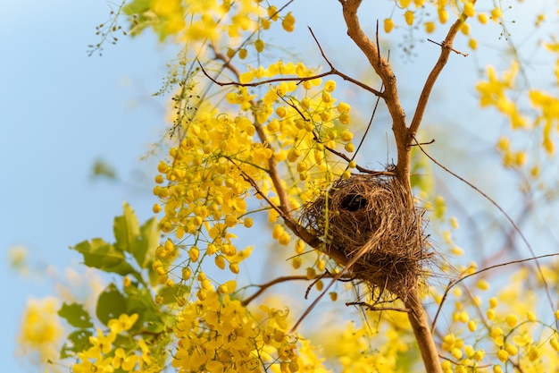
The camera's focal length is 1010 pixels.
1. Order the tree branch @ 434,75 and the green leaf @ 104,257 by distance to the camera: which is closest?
the tree branch
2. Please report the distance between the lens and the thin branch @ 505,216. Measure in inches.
~44.9 in
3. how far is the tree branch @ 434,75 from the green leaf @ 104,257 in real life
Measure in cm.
~47.9 cm
